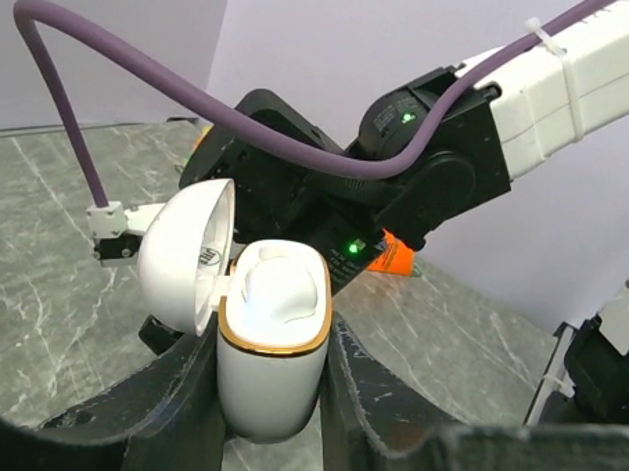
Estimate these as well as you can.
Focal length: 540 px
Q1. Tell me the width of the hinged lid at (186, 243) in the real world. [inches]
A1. 0.9 in

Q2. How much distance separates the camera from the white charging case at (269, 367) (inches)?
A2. 4.3 in

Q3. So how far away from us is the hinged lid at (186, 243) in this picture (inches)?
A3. 5.1 in

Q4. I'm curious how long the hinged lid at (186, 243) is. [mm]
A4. 39 mm

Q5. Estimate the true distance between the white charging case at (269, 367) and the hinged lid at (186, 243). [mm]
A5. 39 mm

